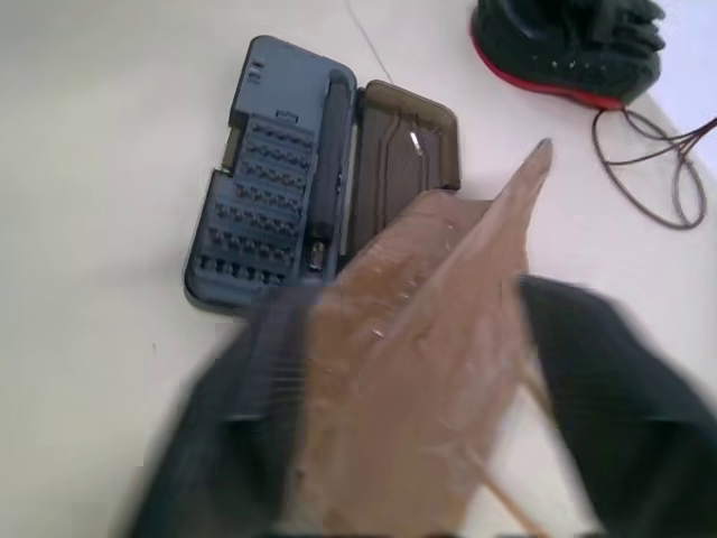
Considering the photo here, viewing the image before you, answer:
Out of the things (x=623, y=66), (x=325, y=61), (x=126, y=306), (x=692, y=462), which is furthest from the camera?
(x=623, y=66)

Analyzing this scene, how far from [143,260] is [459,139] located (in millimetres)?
277

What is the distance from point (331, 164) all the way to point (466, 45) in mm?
280

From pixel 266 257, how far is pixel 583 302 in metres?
0.18

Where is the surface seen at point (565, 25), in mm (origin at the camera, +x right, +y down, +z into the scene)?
(198, -227, 407)

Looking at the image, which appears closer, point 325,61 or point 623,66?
point 325,61

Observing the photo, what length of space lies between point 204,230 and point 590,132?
44.7cm

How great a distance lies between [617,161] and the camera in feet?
1.58

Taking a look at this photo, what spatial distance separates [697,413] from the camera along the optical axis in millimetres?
62

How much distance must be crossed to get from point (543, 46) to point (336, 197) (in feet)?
0.95

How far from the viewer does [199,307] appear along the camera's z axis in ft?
0.71

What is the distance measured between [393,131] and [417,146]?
2.1 centimetres

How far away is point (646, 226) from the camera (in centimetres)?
45.0

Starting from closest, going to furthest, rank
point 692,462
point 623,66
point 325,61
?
point 692,462 → point 325,61 → point 623,66

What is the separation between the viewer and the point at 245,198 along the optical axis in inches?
9.79

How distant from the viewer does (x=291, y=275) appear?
0.24 meters

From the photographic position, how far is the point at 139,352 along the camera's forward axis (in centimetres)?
19.9

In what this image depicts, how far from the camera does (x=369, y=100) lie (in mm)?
338

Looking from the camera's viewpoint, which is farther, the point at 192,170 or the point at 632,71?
the point at 632,71

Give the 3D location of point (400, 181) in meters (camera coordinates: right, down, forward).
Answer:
(0.034, -0.062, 0.316)

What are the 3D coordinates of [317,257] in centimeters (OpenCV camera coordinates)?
(-1.9, -0.6, 24.6)

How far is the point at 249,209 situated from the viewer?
0.811 feet
